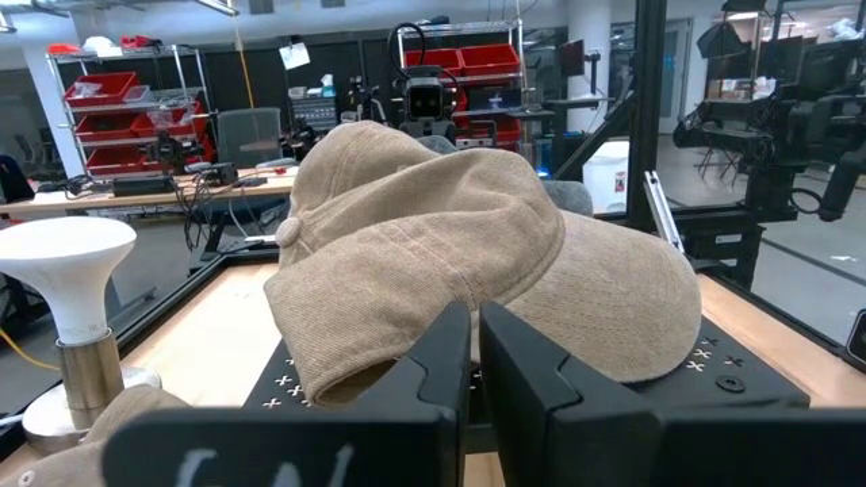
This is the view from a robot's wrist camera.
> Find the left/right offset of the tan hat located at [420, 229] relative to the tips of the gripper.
About 1.7 cm to the left, I think.
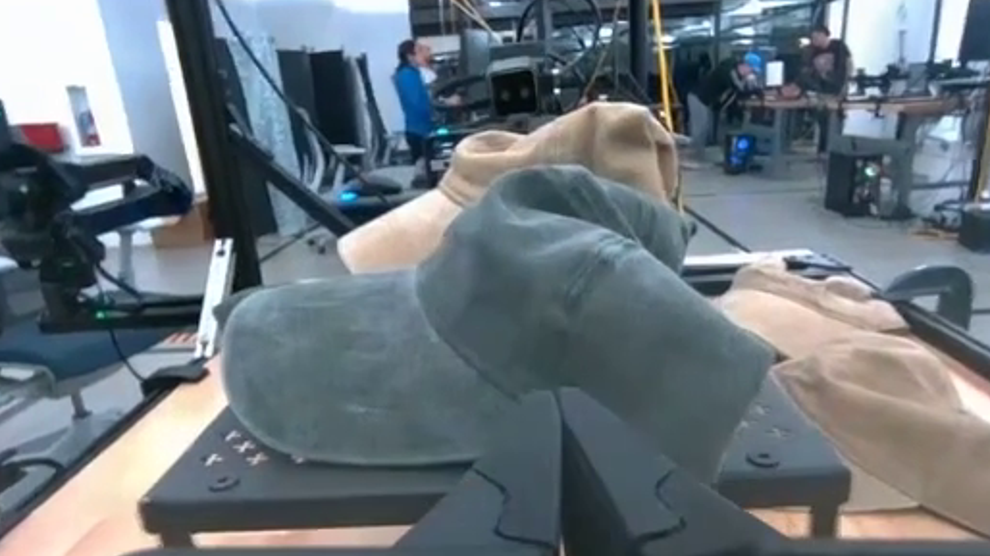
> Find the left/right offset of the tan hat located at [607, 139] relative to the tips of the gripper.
About 4.3 cm to the right, I think.
